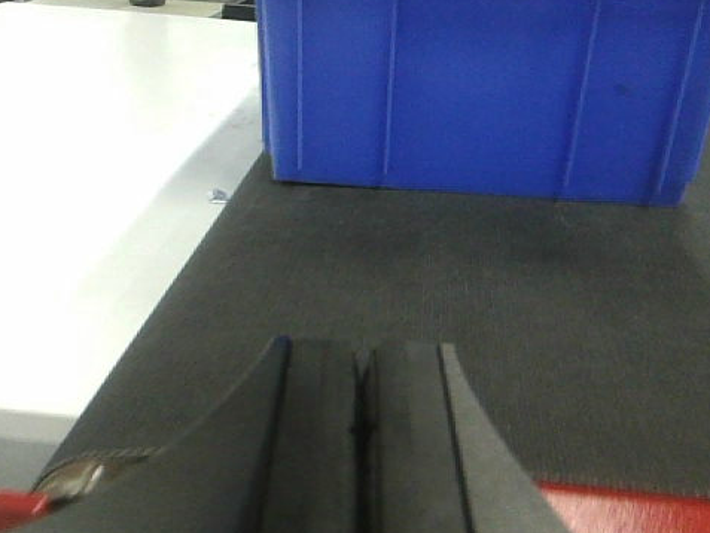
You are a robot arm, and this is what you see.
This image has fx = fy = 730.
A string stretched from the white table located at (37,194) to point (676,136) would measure 48.9 centimeters.
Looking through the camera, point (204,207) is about 57.4 centimeters away.
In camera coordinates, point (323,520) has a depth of 7.8 centimeters.
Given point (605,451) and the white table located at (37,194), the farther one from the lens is the white table located at (37,194).
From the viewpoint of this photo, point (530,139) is 53.5 centimeters away.
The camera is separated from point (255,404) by 9.7 centimeters.
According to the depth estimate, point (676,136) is 52.5 centimeters from the camera.
